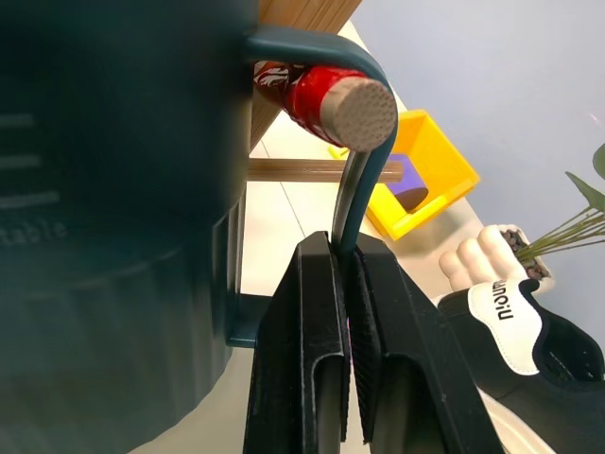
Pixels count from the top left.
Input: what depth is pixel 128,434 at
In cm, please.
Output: 10.1cm.
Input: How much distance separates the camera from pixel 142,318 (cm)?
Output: 7.6cm.
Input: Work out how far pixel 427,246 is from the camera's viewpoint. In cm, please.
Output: 45.3cm.
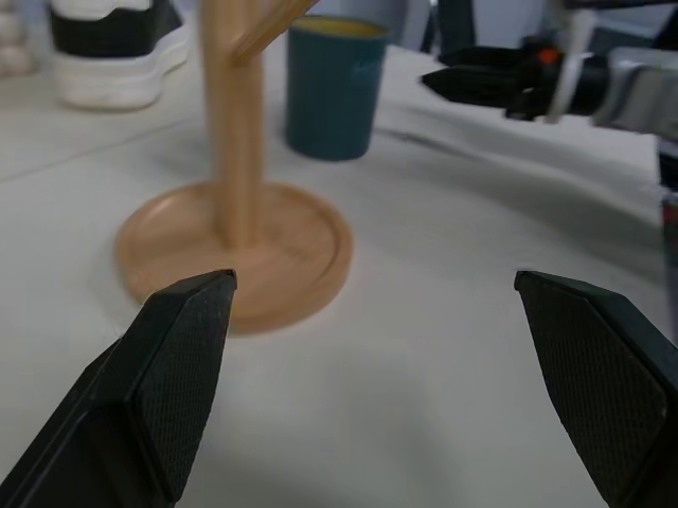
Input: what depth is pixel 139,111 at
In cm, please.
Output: 38.4cm.
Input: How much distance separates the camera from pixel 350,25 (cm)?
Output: 33.5cm.
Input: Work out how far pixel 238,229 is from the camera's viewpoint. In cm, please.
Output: 21.9cm.
